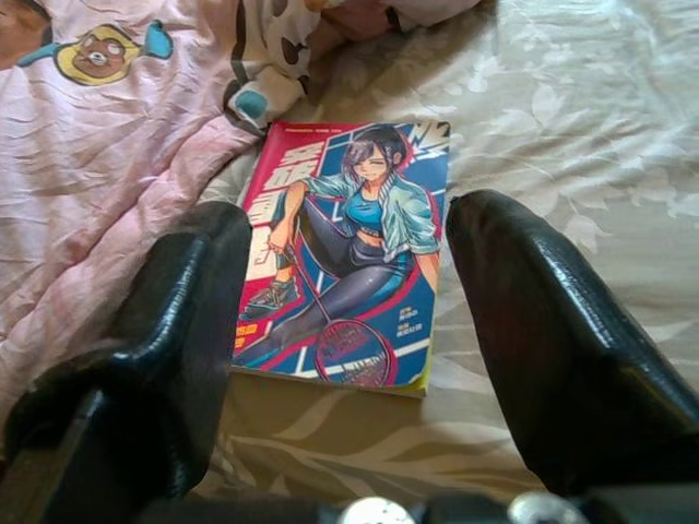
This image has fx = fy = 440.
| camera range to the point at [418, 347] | 9.7in |
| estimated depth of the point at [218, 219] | 3.3in |
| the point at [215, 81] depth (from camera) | 14.5in |
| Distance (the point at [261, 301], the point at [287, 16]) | 9.0in |
